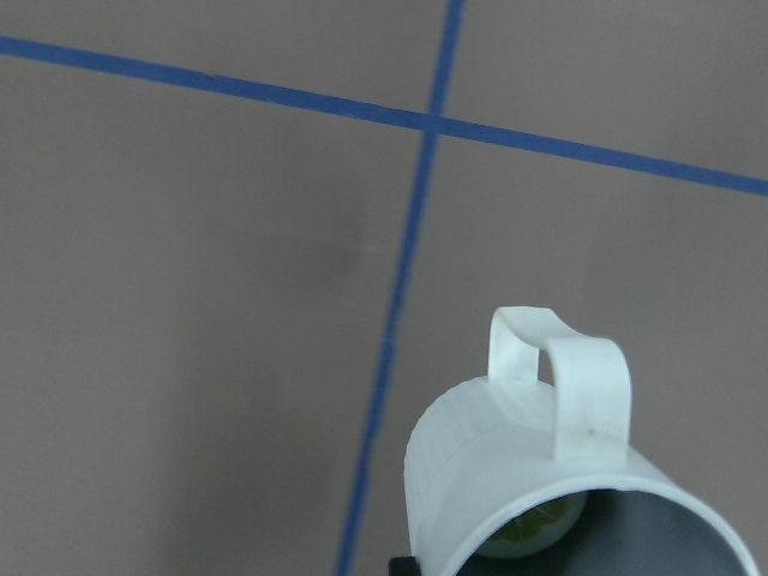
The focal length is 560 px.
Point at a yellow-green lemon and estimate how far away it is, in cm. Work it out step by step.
Pixel: (534, 533)
Endpoints: (484, 556), (585, 505)
Apparent size = √((585 − 484)² + (556 − 505)²) = 113 px
True size ≈ 4.0 cm
Depth = focal length × true size ÷ apparent size = 560 × 4.0 ÷ 113 = 19.8 cm
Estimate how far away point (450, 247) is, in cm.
35.0
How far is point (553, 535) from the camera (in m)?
0.198
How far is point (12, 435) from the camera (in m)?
0.338
